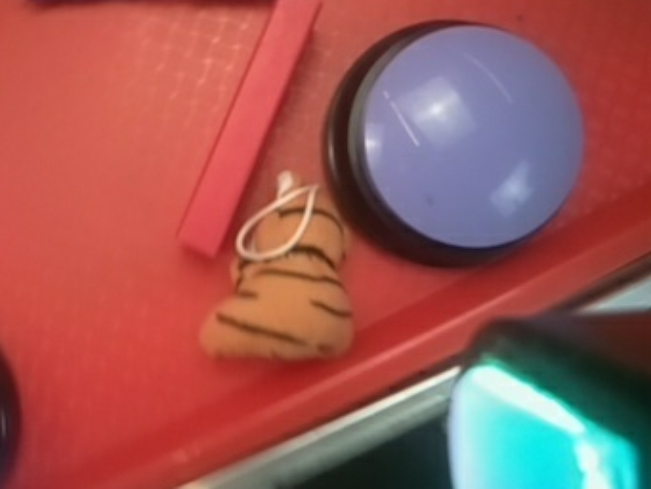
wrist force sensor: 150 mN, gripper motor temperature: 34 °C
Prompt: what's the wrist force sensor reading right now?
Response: the wrist force sensor reads 150 mN.

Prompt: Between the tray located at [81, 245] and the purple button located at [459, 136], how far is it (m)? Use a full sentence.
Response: Between the purple button located at [459, 136] and the tray located at [81, 245], the distance is 0.135 m.

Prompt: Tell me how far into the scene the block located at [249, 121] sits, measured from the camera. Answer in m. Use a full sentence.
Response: The distance from the camera to the block located at [249, 121] is 0.205 m.

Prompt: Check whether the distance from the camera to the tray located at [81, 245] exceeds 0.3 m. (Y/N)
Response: N

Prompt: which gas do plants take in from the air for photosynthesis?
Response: carbon dioxide

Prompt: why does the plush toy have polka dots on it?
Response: it doesn't have polka dots, it has dark stripes.

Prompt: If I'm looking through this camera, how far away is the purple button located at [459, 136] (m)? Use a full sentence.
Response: The depth at the purple button located at [459, 136] is 0.199 m.

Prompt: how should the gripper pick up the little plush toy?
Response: close gently around its soft body and keep the jaws from snagging the loop.

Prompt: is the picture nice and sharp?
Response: no, it's fairly soft and blurry overall.

